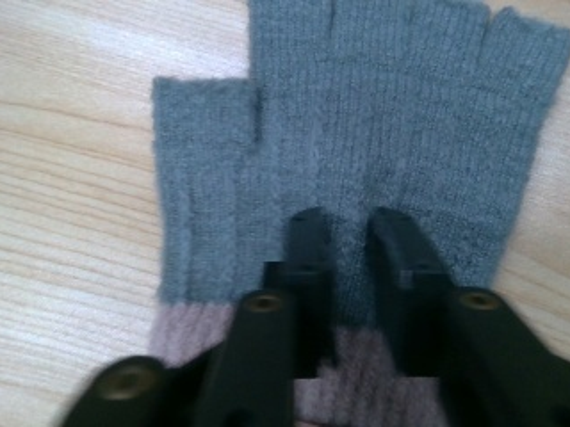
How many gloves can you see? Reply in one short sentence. There is one glove.
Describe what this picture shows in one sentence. A knitted fingerless glove in grey-blue and dusky pink lies on a light wood-grain surface, with a robot's black gripper in front of it.
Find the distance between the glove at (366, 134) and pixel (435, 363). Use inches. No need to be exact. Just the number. 2
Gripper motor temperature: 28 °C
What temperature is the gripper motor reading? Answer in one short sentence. The gripper motor temperature reads 28 °C.
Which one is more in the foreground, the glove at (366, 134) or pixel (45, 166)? glove at (366, 134)
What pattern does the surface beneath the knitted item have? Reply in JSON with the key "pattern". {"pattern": "wood grain"}
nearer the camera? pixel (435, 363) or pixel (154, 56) pixel (435, 363)
